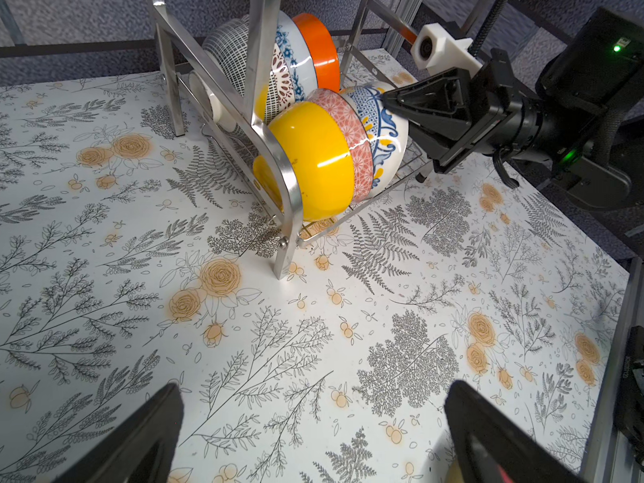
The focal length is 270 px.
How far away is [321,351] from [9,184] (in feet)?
1.135

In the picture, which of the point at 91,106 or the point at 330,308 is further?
the point at 91,106

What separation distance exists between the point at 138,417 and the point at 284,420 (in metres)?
0.189

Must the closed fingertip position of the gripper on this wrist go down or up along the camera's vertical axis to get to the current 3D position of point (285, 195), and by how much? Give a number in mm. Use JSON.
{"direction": "up", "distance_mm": 83}

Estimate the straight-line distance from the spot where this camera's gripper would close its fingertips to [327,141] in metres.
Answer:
0.186

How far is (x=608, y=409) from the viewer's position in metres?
0.362

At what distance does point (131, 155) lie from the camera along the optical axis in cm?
31.6

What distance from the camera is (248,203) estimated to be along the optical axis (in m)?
0.338

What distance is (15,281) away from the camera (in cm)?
22.0

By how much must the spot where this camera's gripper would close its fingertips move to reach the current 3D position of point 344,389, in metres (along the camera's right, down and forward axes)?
(0.025, 0.085, 0.171)

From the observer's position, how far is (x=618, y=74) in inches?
8.87

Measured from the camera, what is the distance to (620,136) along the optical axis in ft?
0.833

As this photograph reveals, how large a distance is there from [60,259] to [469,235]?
20.54 inches

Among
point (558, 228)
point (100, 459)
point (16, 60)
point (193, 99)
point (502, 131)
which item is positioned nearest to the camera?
point (100, 459)

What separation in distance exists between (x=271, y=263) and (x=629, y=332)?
1.904ft

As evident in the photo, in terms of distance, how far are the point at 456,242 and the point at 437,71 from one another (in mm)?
230

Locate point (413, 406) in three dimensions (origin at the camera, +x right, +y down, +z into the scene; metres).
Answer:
(0.092, 0.157, 0.280)

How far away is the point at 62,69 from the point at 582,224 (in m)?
0.988

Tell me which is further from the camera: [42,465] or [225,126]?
[225,126]

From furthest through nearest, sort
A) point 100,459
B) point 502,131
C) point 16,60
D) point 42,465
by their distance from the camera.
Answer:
point 16,60 > point 502,131 > point 42,465 > point 100,459

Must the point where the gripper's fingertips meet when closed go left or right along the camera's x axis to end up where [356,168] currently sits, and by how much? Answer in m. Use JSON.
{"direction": "right", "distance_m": 0.035}

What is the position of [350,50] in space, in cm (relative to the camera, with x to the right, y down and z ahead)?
(4.8, -30.4, 46.3)

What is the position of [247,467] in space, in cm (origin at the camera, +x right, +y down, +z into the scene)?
(-5.9, 16.7, 21.3)

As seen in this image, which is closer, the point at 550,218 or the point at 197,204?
the point at 197,204

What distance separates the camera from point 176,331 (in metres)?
0.242

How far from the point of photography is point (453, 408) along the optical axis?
0.294 feet

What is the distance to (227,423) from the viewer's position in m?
0.222
